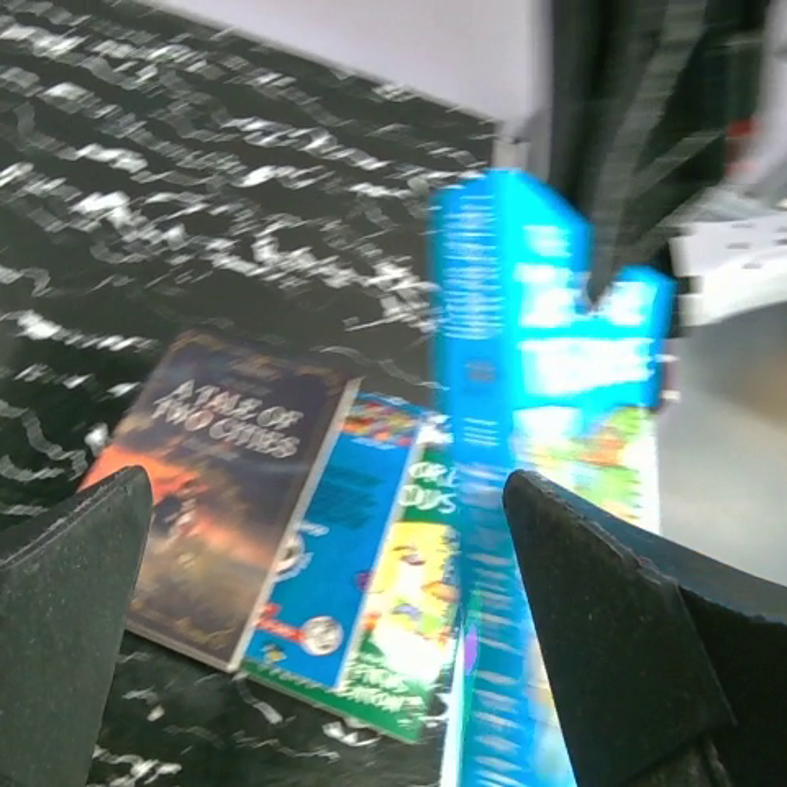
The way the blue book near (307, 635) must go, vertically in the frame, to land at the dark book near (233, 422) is up.
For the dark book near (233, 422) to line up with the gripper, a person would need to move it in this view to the right.
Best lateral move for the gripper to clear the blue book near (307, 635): right.
